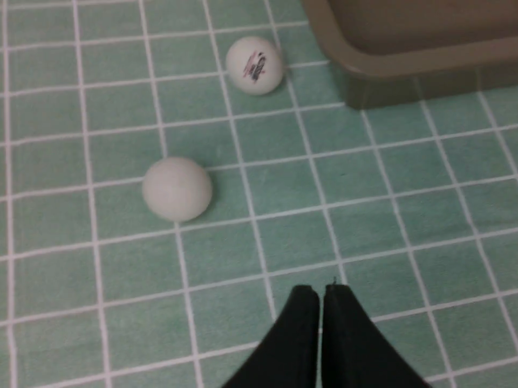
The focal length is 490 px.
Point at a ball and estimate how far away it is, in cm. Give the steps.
Pixel: (176, 184)
Edge pixels: (142, 189), (211, 189)
Apparent size = 211 - 142 = 69 px
Actual size ≈ 4.1 cm
Distance = focal length * actual size / apparent size = 490 * 4.1 / 69 = 29.1 cm
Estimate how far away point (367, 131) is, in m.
0.366
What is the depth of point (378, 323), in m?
0.301
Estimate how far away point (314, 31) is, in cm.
28.7
